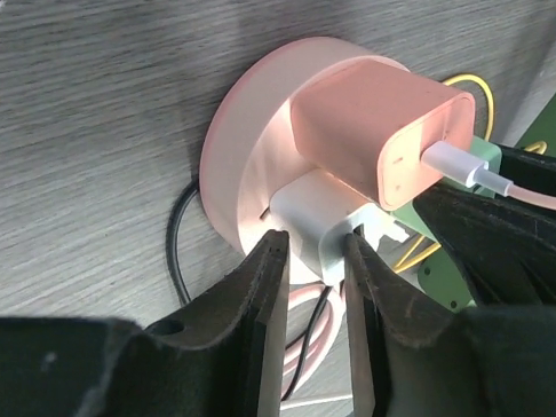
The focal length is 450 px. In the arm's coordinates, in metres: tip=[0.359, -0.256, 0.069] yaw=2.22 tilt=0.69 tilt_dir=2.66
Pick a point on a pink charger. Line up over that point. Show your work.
Pink charger: pixel (335, 107)
Where the gripper would land: (314, 236)
Error right in the picture: about 0.013 m
Error up in the picture: about 0.040 m
Picture right, in the arm's axes = (cos(yaw), sin(yaw)) = (cos(2.22), sin(2.22)) = (-0.605, 0.797)
Picture up, in the arm's axes = (-sin(yaw), cos(yaw)) = (-0.797, -0.605)
Move = error right * picture right + error up * picture up = 0.013 * (-0.605, 0.797) + 0.040 * (-0.797, -0.605) = (-0.040, -0.014) m
Goal = tip + move = (0.359, -0.256) + (-0.040, -0.014) = (0.319, -0.270) m
Length of the move = sqrt((-0.040)^2 + (-0.014)^2) = 0.042 m
Lined up before moving (within 0.02 m)? 0.042 >= 0.02, so no
